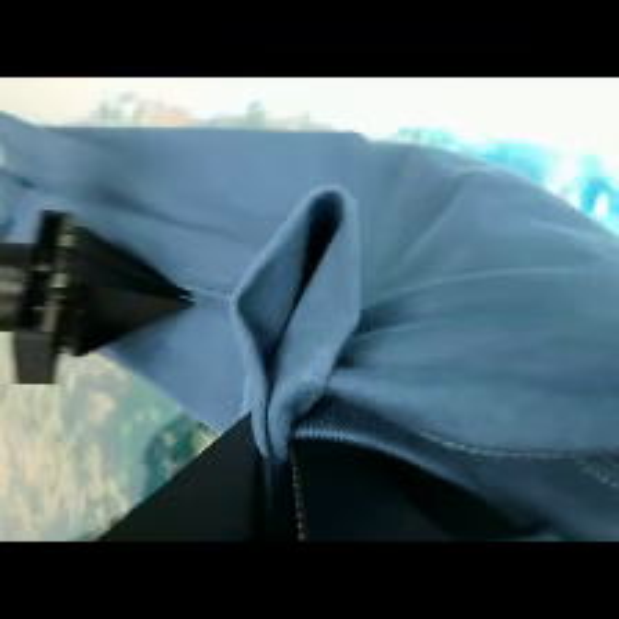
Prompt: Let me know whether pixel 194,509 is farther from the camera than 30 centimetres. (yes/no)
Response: No.

